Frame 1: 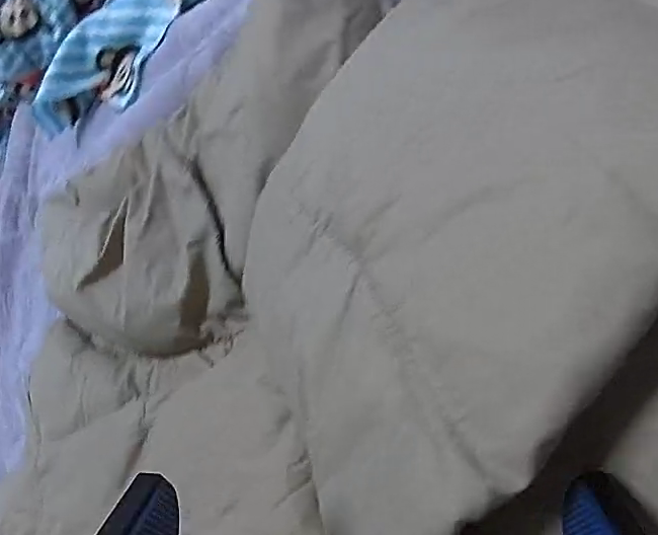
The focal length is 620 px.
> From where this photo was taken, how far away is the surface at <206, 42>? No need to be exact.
40 cm
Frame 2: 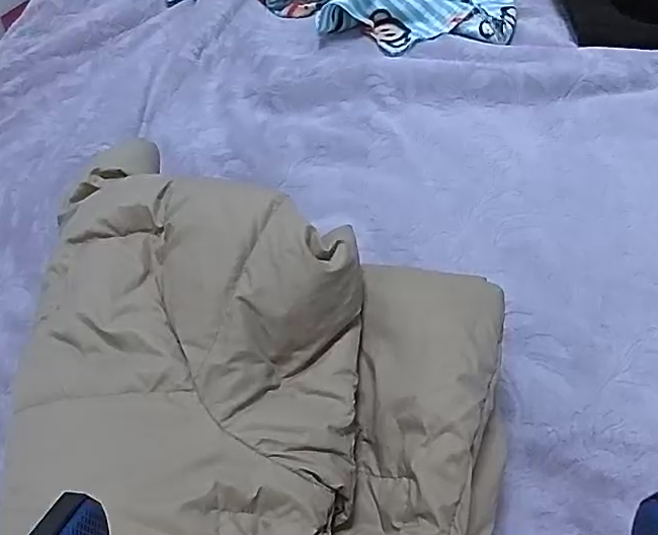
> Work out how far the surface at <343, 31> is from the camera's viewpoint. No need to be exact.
72 cm
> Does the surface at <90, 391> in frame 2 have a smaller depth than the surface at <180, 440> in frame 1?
no
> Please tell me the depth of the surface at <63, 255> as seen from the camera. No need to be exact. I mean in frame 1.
34 cm
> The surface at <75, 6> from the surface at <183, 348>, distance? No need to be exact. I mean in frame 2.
79 cm
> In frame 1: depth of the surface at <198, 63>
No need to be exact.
40 cm
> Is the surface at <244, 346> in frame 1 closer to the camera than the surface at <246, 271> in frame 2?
yes
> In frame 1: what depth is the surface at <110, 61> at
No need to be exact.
50 cm
